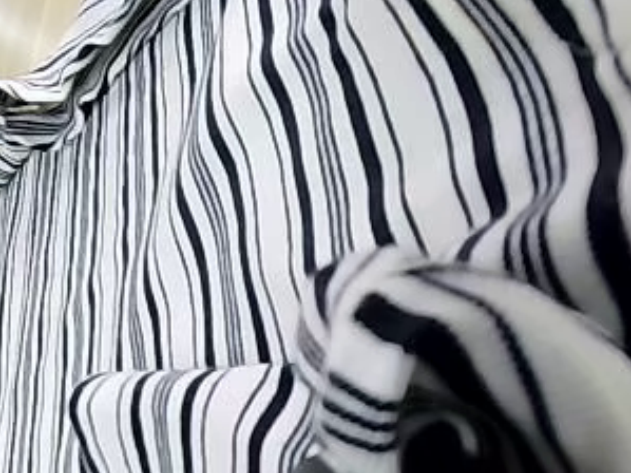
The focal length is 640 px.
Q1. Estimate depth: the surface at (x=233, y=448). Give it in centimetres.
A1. 11.7 cm

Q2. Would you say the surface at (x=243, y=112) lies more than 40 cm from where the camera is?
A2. no

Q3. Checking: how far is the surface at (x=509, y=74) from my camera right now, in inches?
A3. 4.5 in

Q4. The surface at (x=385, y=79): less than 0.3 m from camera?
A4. yes

